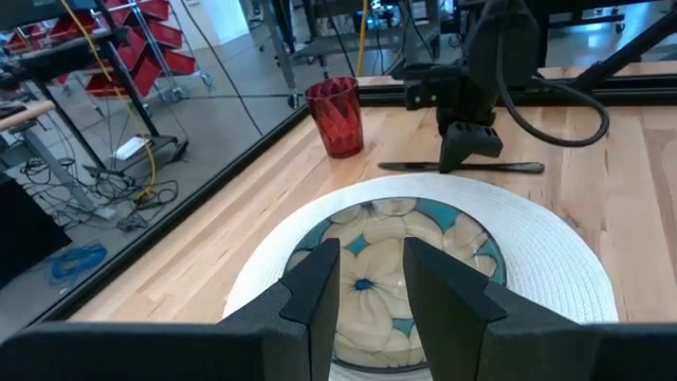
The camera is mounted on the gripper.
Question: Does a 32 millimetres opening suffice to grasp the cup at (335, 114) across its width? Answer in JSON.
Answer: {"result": false}

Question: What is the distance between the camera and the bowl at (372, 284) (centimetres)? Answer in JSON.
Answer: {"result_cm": 34}

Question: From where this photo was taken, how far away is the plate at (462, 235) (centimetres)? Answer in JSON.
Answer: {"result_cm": 36}

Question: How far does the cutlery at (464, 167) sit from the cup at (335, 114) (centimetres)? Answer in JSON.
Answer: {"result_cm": 21}

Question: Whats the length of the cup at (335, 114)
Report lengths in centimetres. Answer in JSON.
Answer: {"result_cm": 14}

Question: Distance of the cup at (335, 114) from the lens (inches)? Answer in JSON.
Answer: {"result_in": 21}

